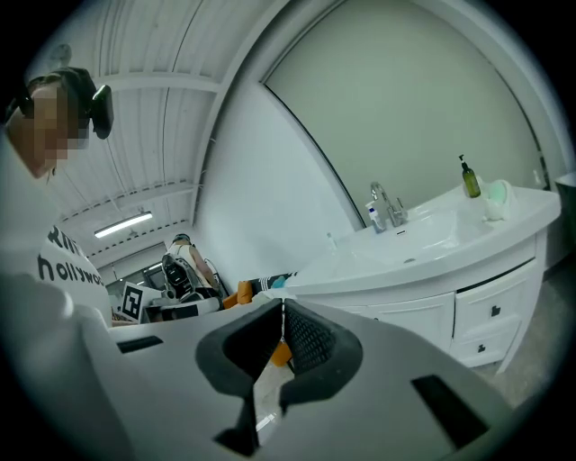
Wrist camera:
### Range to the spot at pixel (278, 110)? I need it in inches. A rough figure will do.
Around 34in

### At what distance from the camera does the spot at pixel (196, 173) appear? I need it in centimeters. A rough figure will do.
Around 194cm

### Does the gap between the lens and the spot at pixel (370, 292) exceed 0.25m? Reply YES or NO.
YES

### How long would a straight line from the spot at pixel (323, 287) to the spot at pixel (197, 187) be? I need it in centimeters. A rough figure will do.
Around 278cm

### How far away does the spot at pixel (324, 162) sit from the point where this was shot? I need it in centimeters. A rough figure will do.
Around 92cm

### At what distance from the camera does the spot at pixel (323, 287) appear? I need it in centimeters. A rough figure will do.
Around 46cm

